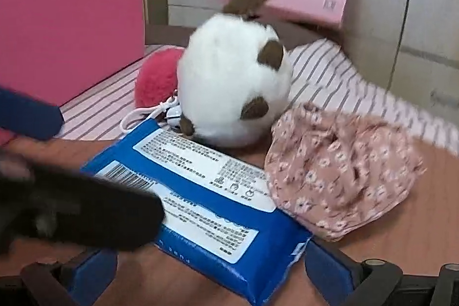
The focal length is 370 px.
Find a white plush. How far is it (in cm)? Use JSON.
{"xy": [219, 71], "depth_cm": 20.2}
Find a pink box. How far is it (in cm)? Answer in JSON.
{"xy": [40, 25], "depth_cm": 23.0}
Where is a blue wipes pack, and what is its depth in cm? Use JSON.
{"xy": [225, 226], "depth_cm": 17.0}
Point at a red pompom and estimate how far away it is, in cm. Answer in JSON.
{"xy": [157, 78], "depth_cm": 25.4}
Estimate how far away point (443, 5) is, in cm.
71.8
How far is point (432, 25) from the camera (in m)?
0.76
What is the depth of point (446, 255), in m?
0.17
